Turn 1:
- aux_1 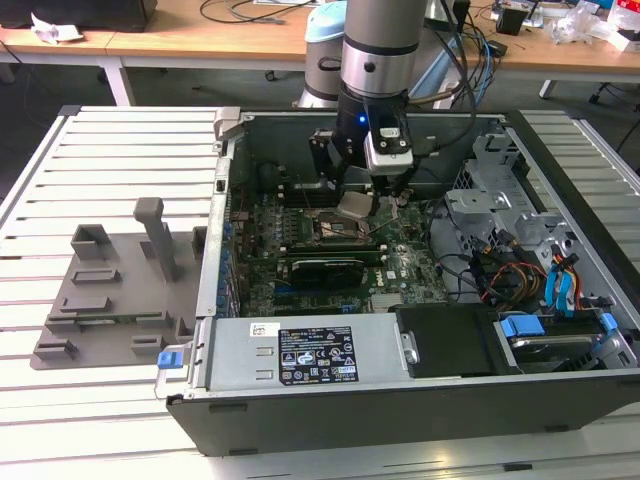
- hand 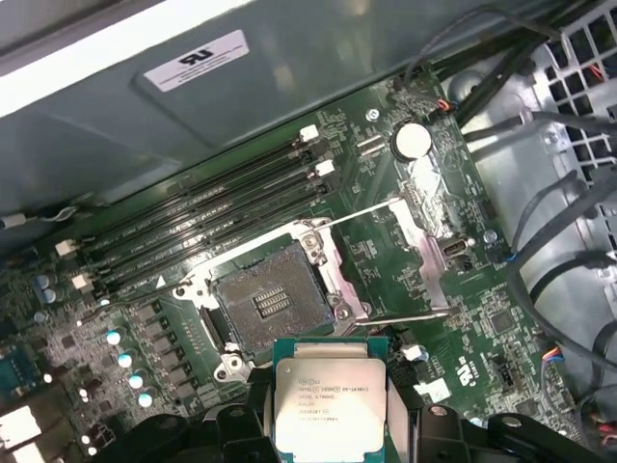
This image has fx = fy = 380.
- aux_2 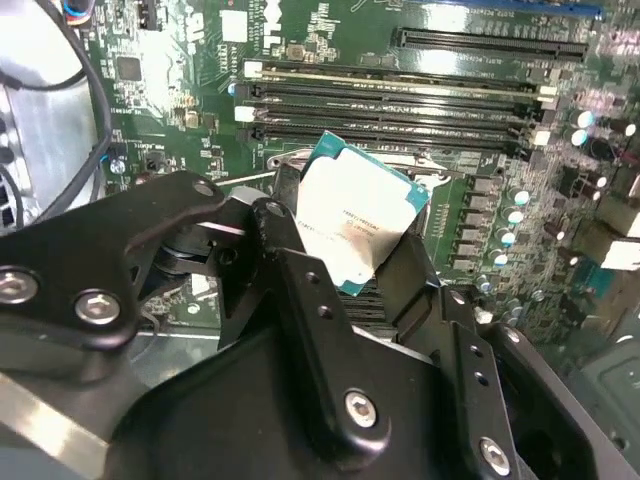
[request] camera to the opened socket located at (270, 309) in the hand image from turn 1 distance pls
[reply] 22.9 centimeters
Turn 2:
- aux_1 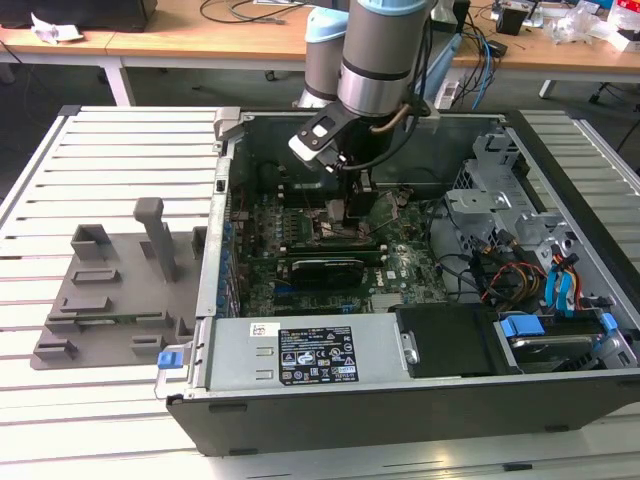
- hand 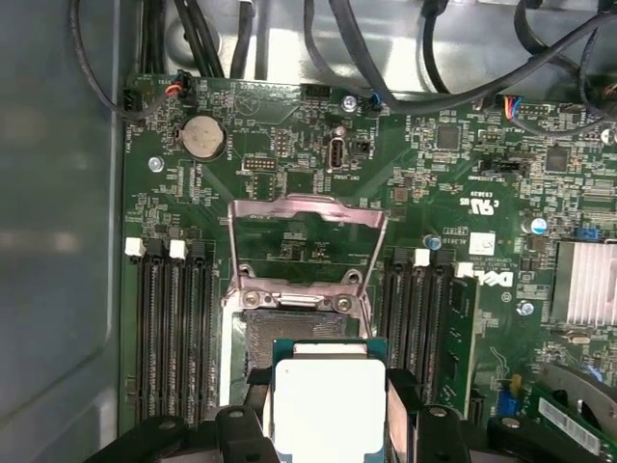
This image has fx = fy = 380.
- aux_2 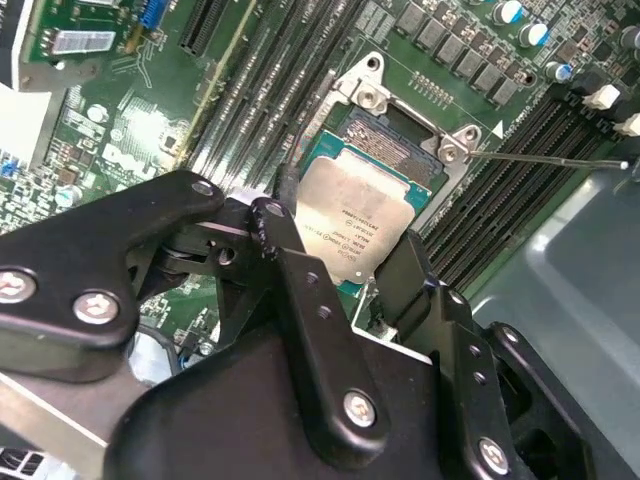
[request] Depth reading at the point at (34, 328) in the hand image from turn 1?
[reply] 22.8 centimeters
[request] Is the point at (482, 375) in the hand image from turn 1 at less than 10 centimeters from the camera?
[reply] no
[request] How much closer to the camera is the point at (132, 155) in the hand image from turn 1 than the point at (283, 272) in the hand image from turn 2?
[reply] 2.9 centimeters
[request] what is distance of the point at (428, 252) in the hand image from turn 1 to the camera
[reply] 23.0 centimeters
